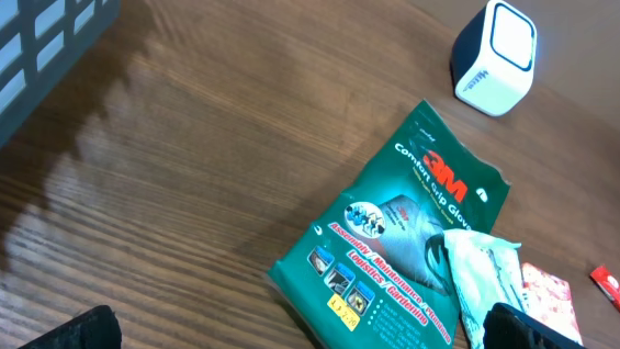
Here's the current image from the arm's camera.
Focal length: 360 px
Question: Checking: how far is the packet @ (362, 278) from my camera right now (m)?
Answer: 0.23 m

Question: Need the left-right offset of the packet @ (362, 278) wrt the fingertips. I need it in m.
Answer: 0.04 m right

